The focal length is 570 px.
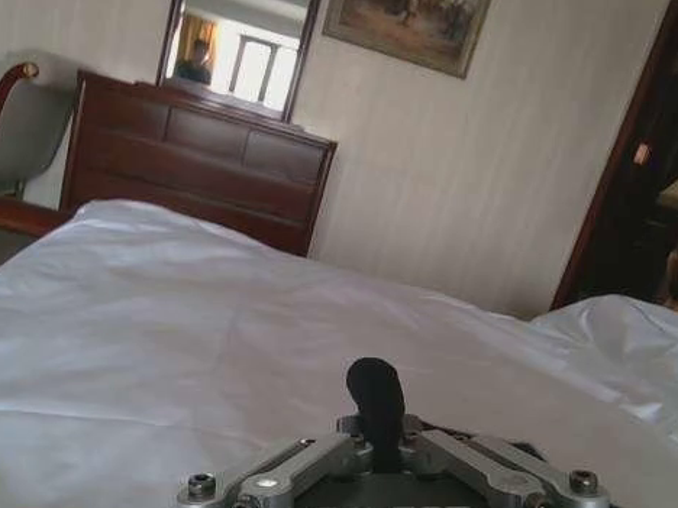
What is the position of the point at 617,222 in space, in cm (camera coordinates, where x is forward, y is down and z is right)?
(320.9, -17.7, 156.7)

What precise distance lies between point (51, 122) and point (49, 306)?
7.591ft

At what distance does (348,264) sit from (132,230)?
2.291 m

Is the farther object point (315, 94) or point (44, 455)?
point (315, 94)

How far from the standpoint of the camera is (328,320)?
2.739 ft

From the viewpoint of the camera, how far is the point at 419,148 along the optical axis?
318.5 cm

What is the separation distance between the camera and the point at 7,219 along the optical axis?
115.3 cm

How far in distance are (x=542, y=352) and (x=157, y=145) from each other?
80.56 inches

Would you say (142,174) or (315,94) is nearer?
(142,174)

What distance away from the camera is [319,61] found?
3039 mm

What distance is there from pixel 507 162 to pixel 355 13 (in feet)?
3.764

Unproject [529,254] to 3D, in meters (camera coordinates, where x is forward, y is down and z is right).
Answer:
(3.370, 0.002, 1.124)

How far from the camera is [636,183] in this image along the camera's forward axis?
3.170m

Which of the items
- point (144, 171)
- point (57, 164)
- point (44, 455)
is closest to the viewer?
point (44, 455)

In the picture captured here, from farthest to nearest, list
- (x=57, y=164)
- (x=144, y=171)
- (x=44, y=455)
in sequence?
(x=57, y=164)
(x=144, y=171)
(x=44, y=455)

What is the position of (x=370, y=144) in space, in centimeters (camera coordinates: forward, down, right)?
(315.6, -59.4, 17.1)

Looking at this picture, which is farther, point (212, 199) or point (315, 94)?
point (315, 94)

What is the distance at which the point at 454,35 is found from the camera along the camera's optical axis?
10.082 feet

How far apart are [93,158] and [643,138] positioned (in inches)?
111.29

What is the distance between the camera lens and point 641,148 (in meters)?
3.159

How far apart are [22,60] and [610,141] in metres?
2.949

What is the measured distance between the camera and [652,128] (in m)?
3.137

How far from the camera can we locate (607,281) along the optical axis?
324.9 cm
